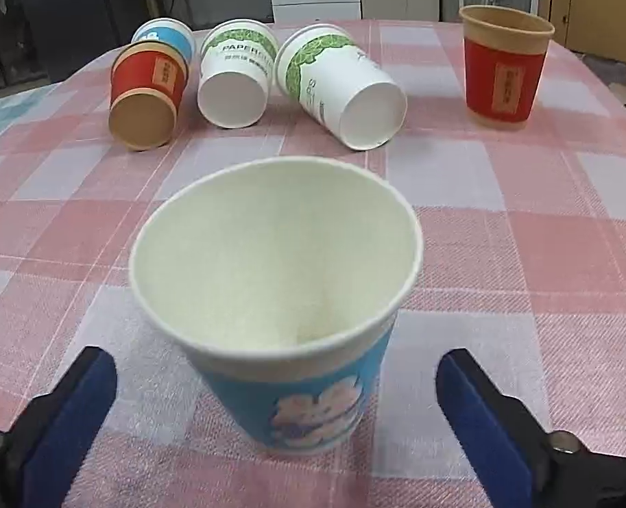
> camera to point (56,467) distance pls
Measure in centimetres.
6.9 cm
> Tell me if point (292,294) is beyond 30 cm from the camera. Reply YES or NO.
NO
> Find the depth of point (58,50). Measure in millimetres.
1615 mm
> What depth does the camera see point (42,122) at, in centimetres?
40.2 cm
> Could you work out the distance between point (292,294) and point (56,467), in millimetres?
96 mm
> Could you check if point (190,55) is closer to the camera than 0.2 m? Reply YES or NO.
NO
